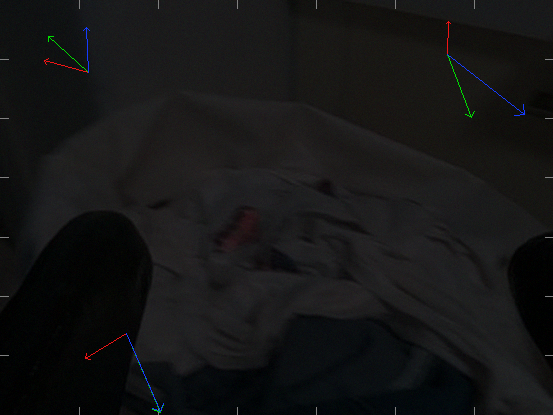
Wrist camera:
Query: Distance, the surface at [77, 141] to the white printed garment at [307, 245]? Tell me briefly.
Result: Just about 15.0 centimeters.
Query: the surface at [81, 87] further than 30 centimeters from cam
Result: Yes.
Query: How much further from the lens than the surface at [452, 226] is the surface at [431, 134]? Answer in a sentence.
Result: The surface at [431, 134] is 8.9 centimeters farther back.
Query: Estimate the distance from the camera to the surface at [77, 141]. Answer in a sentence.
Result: The surface at [77, 141] sits about 35.3 centimeters away.
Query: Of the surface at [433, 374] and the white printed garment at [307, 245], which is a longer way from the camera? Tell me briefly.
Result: Farther: the white printed garment at [307, 245]
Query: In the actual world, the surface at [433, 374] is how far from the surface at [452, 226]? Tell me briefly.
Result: Looks like 18.1 centimeters.
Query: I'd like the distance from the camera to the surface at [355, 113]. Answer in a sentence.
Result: The camera is 57.8 centimeters from the surface at [355, 113].
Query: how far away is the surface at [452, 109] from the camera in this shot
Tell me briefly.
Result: Estimated at 51.0 centimeters.
